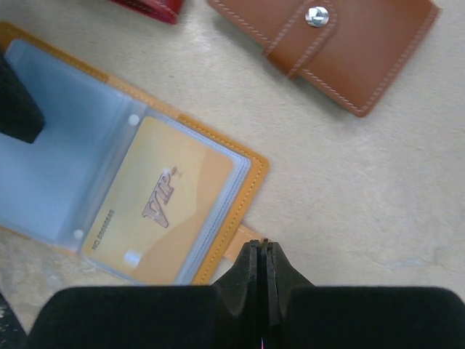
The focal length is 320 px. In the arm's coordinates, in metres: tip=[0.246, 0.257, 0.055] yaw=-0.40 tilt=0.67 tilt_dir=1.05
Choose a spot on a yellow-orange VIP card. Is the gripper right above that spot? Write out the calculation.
Yellow-orange VIP card: pixel (168, 201)
Spot straight below the gripper: (254, 232)
Error right in the image ≈ -0.048 m
Error up in the image ≈ 0.022 m
Image right, in the arm's axes = (cos(yaw), sin(yaw)) = (cos(-0.40), sin(-0.40)) = (0.921, -0.389)
Image up, in the arm's axes = (-sin(yaw), cos(yaw)) = (0.389, 0.921)
Move = error right · image right + error up · image up = -0.048 · (0.921, -0.389) + 0.022 · (0.389, 0.921) = (-0.036, 0.039) m
New position = tip + move = (0.246, 0.257) + (-0.036, 0.039) = (0.210, 0.296) m
Length of the move = √((-0.036)² + 0.039²) = 0.053 m
Lined up (within 0.02 m)? 0.053 ≥ 0.02, so no
